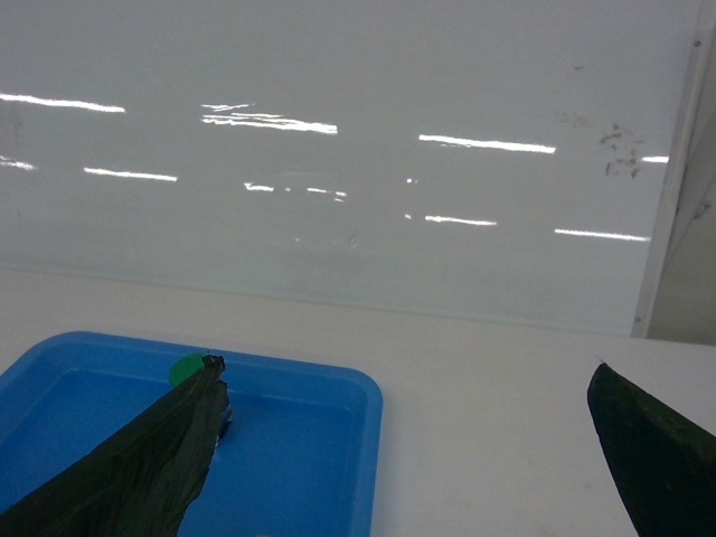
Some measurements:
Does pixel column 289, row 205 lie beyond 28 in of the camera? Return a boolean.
False
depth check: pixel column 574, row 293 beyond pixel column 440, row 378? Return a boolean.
True
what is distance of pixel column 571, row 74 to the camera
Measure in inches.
20.0
